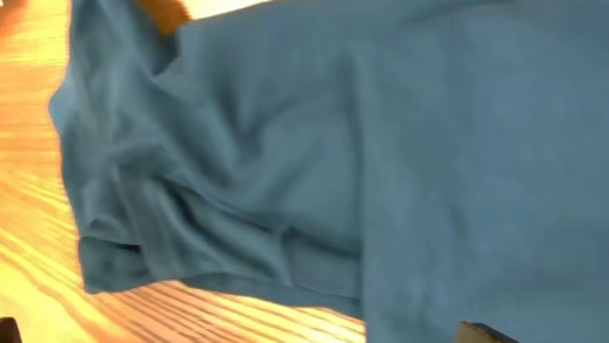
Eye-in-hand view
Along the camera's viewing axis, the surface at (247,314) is 30.7 centimeters out.
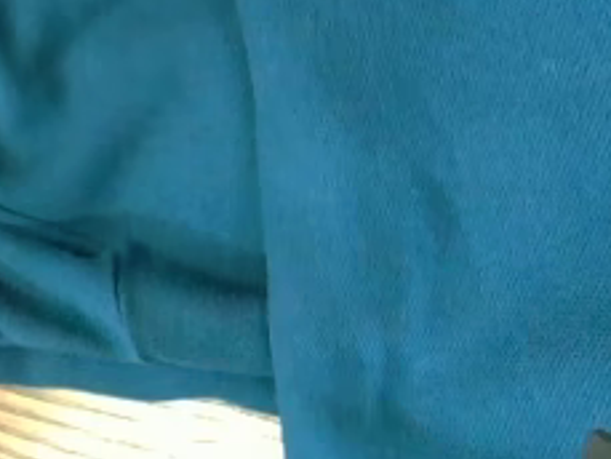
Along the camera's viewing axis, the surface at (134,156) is 26.2 centimeters out.
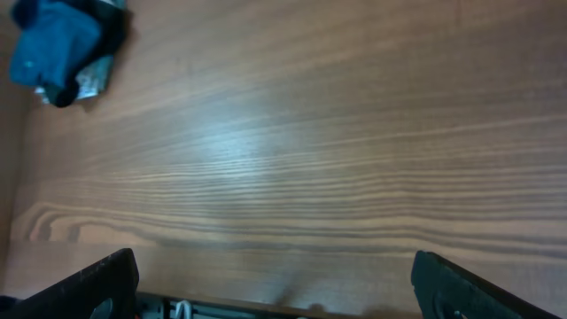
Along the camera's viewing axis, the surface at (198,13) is 56.3 centimeters out.
